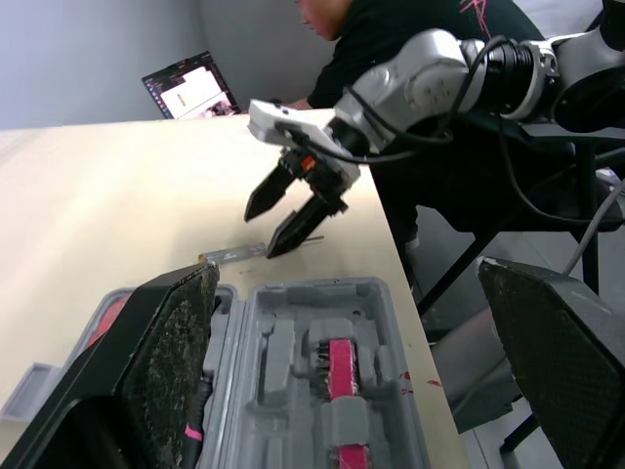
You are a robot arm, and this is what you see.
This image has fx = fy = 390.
The photo places pixel (408, 129) at a depth of 0.359 m.
Of pixel (336, 450) and pixel (500, 319), the camera is closer to pixel (500, 319).
The depth of pixel (198, 102) is 1.020 m.
Pixel (525, 394) has a depth from the camera of 0.083 m.
The camera's distance to pixel (241, 246) comes out to 0.401 m.
The actual distance between pixel (412, 379) and pixel (408, 129) is close to 0.219 m.
From the look of it, pixel (412, 379) is 0.272 m from the camera.
